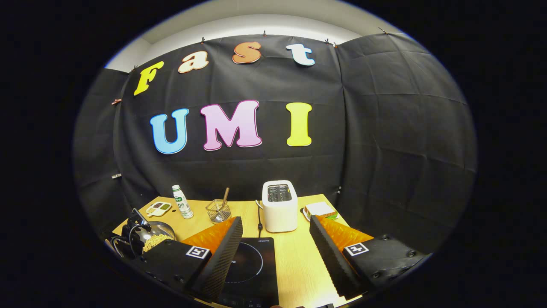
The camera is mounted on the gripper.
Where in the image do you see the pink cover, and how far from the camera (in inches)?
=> This photo doesn't show any pink cover.
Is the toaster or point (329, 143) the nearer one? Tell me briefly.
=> The toaster, I think.
